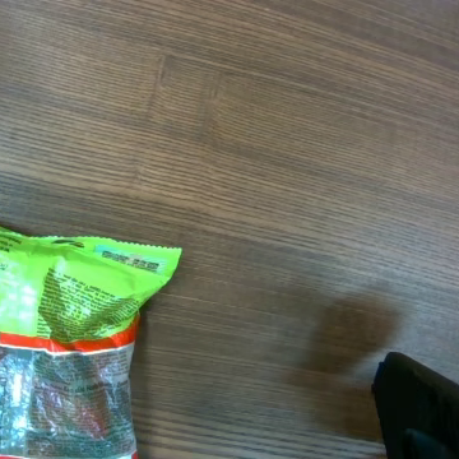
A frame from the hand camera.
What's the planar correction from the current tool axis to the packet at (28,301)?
Left 73 mm, then down 54 mm
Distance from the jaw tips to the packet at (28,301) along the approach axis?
103 mm
